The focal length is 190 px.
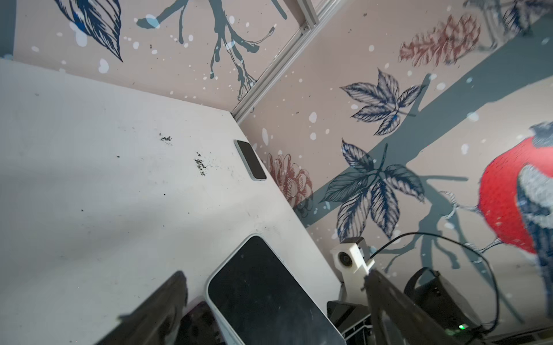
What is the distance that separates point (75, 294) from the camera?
0.212m

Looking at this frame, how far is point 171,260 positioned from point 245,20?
553 mm

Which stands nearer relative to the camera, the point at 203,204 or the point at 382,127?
the point at 203,204

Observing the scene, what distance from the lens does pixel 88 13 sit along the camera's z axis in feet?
1.085

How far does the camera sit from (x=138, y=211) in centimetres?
30.9

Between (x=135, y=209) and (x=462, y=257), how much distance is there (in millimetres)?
786

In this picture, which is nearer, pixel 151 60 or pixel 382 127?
pixel 151 60

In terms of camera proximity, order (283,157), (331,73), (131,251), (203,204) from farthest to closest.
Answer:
(283,157) → (331,73) → (203,204) → (131,251)

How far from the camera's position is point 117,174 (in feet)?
1.042

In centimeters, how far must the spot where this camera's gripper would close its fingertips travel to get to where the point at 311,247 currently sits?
58.0

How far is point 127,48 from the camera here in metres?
0.405

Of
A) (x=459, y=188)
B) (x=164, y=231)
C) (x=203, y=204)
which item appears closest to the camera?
(x=164, y=231)

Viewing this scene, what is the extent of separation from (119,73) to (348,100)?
0.610 metres

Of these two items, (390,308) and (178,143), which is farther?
(178,143)

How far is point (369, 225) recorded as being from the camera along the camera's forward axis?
2.073ft

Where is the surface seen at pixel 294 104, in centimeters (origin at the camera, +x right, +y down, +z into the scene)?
(7.0, -21.6, 70.9)

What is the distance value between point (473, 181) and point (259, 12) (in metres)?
0.698

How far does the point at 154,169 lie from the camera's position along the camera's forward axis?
374 millimetres

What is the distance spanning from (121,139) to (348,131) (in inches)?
23.17

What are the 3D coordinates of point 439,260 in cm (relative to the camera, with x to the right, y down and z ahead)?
(47.1, 24.8, 55.5)

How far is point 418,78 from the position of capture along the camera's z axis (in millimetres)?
533

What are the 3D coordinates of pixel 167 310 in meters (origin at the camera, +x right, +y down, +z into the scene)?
(-0.043, 0.054, 0.078)

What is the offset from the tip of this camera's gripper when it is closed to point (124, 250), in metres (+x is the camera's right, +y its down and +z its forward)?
(-0.205, 0.055, 0.172)

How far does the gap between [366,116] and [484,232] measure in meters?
0.415

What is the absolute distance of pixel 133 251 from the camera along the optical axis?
27.3cm

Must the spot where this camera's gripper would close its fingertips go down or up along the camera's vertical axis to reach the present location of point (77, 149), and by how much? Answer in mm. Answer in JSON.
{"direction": "up", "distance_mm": 77}

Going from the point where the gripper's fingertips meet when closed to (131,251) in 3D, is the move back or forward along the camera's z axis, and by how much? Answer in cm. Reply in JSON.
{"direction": "forward", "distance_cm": 17.7}
